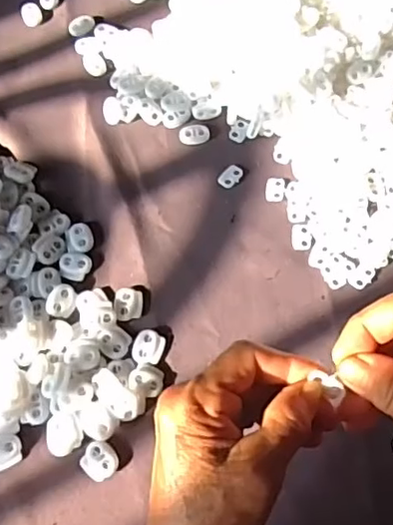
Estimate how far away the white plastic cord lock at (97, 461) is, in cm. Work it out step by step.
Edge pixels: (85, 446), (113, 474)
Physical size: about 2.4 cm
Size in the image = sqrt((113 - 85)^2 + (474 - 446)^2) = 40 px
Focal length: about 590 px
Depth = focal length * physical size / size in the image = 590 * 2.4 / 40 = 35.4 cm
